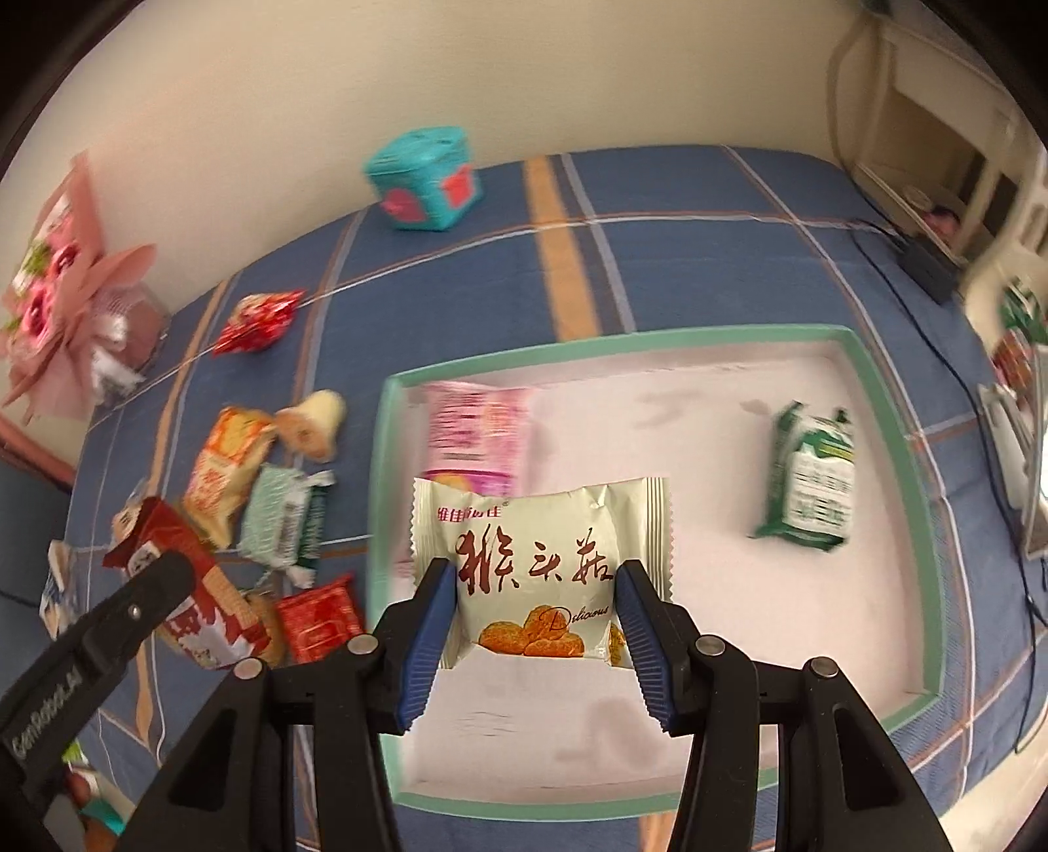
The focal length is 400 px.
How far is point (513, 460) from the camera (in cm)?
18.4
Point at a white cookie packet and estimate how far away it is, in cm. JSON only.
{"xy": [540, 558], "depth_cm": 11.5}
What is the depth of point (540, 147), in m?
0.358
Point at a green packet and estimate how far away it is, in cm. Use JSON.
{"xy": [811, 479], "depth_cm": 15.8}
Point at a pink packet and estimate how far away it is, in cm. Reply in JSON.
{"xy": [478, 433], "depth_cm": 18.7}
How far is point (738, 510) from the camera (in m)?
0.185
